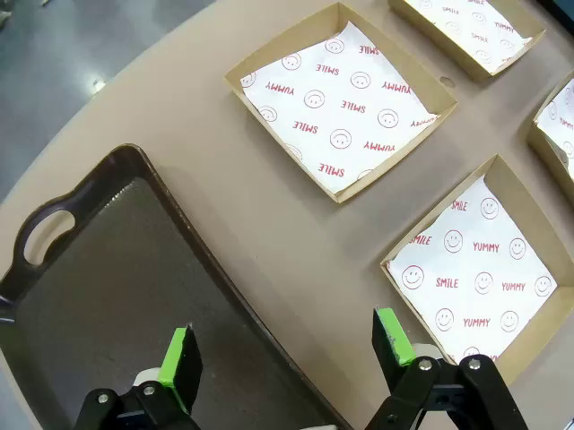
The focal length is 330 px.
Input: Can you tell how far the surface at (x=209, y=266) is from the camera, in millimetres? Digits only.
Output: 247
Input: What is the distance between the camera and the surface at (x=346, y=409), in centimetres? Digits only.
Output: 22
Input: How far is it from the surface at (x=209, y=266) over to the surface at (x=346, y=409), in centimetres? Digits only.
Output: 16
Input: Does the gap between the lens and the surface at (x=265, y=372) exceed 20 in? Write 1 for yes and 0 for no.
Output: 0
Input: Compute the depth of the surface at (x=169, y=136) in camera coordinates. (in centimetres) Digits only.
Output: 28
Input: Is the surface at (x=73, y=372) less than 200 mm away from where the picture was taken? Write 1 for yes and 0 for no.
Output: 0
